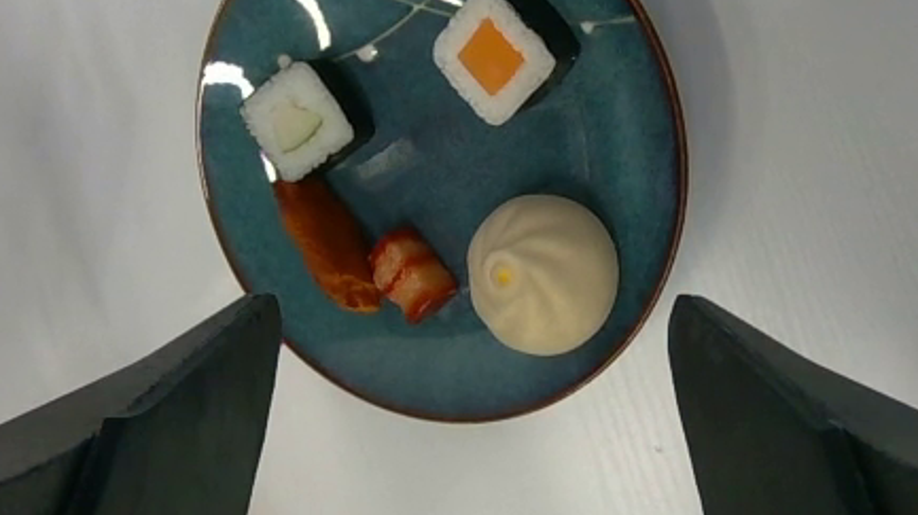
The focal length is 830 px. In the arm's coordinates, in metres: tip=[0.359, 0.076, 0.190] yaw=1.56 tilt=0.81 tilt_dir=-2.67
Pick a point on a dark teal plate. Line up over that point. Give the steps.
Dark teal plate: pixel (643, 200)
Spot straight below the gripper: (674, 191)
Error right in the picture ≈ -0.013 m
Error up in the picture ≈ -0.004 m
Picture right, in the arm's axes = (cos(yaw), sin(yaw)) = (cos(1.56), sin(1.56)) = (0.011, 1.000)
Picture up, in the arm's axes = (-sin(yaw), cos(yaw)) = (-1.000, 0.011)
Move = error right × picture right + error up × picture up = -0.013 × (0.011, 1.000) + (-0.004) × (-1.000, 0.011) = (0.004, -0.013) m
New position = tip + move = (0.359, 0.076) + (0.004, -0.013) = (0.363, 0.063) m
Length of the move = √(0.004² + (-0.013)²) = 0.014 m
Lined up before the move (within 0.02 m)? 0.014 < 0.02, so yes
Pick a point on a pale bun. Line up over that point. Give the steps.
Pale bun: pixel (541, 272)
Spot straight below the gripper: (674, 191)
Error right in the picture ≈ -0.041 m
Error up in the picture ≈ -0.027 m
Picture right, in the arm's axes = (cos(yaw), sin(yaw)) = (cos(1.56), sin(1.56)) = (0.011, 1.000)
Picture up, in the arm's axes = (-sin(yaw), cos(yaw)) = (-1.000, 0.011)
Move = error right × picture right + error up × picture up = -0.041 × (0.011, 1.000) + (-0.027) × (-1.000, 0.011) = (0.027, -0.041) m
New position = tip + move = (0.359, 0.076) + (0.027, -0.041) = (0.386, 0.035) m
Length of the move = √(0.027² + (-0.041)²) = 0.049 m
Lined up before the move (within 0.02 m)? 0.049 ≥ 0.02, so no
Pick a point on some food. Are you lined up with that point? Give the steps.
Food: pixel (495, 56)
Spot straight below the gripper: (674, 191)
Error right in the picture ≈ -0.063 m
Error up in the picture ≈ 0.046 m
Picture right, in the arm's axes = (cos(yaw), sin(yaw)) = (cos(1.56), sin(1.56)) = (0.011, 1.000)
Picture up, in the arm's axes = (-sin(yaw), cos(yaw)) = (-1.000, 0.011)
Move = error right × picture right + error up × picture up = -0.063 × (0.011, 1.000) + 0.046 × (-1.000, 0.011) = (-0.047, -0.062) m
New position = tip + move = (0.359, 0.076) + (-0.047, -0.062) = (0.312, 0.014) m
Length of the move = √((-0.047)² + (-0.062)²) = 0.078 m
Lined up (within 0.02 m)? 0.078 ≥ 0.02, so no
